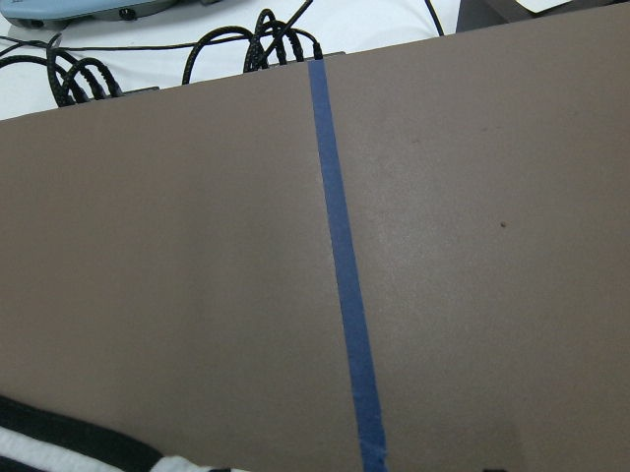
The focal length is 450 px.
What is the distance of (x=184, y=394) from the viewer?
0.642ft

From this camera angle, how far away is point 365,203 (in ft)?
0.76

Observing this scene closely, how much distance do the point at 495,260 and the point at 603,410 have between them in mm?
71

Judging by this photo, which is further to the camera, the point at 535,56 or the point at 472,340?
the point at 535,56

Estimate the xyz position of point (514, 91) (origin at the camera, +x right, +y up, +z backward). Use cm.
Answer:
(11.1, 8.0, -25.6)

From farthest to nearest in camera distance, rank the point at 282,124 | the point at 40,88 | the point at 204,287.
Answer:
the point at 40,88, the point at 282,124, the point at 204,287

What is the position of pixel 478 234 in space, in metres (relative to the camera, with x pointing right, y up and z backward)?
(0.077, 0.000, -0.215)

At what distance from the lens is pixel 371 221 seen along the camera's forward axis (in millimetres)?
226

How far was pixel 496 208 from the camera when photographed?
8.69 inches

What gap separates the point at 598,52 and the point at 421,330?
20.0 centimetres

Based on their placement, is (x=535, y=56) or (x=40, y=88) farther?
(x=40, y=88)

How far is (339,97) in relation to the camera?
270 millimetres

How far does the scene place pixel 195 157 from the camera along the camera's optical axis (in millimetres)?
261

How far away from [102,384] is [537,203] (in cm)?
21.9

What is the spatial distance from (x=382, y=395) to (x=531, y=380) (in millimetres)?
59

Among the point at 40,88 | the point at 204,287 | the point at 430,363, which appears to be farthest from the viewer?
the point at 40,88

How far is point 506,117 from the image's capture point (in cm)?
24.7

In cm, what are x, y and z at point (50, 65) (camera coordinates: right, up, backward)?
(-18.9, 12.1, -32.3)

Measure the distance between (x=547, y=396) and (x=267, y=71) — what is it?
0.773ft

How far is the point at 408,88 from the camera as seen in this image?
10.52 inches

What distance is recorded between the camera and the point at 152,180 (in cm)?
25.7

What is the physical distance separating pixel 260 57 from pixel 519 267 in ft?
0.81
